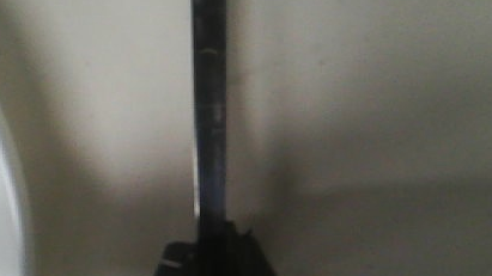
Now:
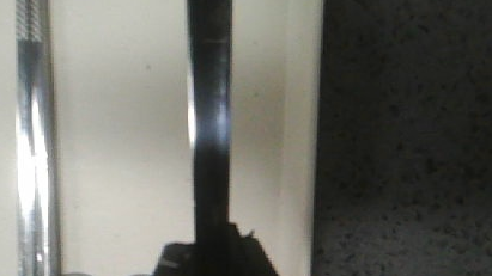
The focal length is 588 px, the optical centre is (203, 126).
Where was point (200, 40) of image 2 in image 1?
moved
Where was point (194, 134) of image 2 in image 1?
moved
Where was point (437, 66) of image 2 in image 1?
out of view
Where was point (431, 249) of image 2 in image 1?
out of view
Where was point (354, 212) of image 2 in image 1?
out of view
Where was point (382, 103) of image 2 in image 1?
out of view
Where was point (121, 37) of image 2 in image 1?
out of view
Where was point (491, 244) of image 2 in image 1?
out of view
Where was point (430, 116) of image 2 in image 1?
out of view
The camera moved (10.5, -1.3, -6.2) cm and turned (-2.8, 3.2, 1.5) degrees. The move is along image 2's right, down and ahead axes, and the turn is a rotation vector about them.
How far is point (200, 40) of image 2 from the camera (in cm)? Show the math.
Same point in image 1: it moved, so can't triangulate
Estimated depth ≈ 9.1 cm
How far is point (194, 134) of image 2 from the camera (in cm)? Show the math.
Same point in image 1: it moved, so can't triangulate
Estimated depth ≈ 10.0 cm
